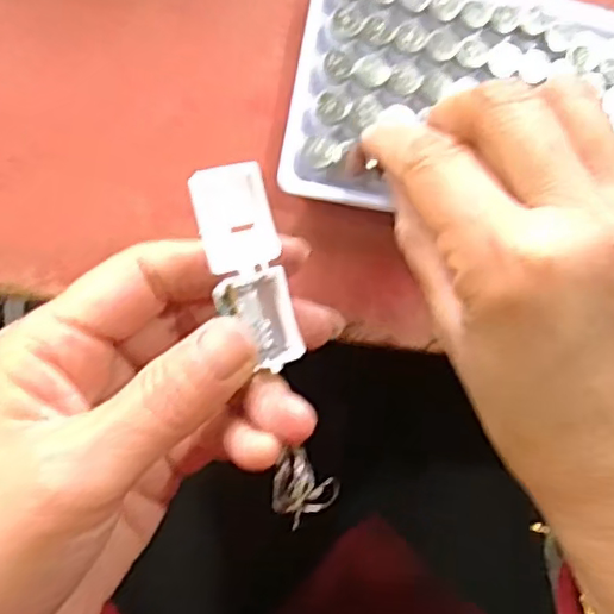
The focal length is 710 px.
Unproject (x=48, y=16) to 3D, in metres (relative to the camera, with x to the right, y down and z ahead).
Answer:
(-0.088, -0.099, 0.240)

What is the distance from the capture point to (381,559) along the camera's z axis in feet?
1.171

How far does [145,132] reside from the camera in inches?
9.44

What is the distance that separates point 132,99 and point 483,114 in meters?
0.123

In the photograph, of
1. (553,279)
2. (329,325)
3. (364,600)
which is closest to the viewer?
(553,279)

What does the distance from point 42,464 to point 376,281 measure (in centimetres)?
12.1

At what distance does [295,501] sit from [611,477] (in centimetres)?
8.7

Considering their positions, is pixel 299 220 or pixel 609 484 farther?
pixel 299 220

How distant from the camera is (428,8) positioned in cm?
24.4

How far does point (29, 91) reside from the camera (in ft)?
0.777

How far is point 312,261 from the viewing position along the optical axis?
243 millimetres

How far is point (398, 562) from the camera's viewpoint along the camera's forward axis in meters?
0.356

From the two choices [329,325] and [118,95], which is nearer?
[329,325]

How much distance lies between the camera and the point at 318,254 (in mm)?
245

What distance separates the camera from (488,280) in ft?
0.540

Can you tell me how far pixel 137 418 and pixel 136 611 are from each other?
15.9cm

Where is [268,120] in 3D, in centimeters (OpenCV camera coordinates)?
(-1.3, -6.5, 24.6)

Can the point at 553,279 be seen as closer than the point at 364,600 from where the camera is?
Yes

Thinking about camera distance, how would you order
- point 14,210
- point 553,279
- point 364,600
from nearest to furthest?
1. point 553,279
2. point 14,210
3. point 364,600

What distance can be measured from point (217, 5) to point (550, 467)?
187 millimetres

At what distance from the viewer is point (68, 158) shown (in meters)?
0.236

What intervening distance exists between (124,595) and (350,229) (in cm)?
17.8

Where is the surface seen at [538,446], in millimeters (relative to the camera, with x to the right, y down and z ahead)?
(60, 36, 182)
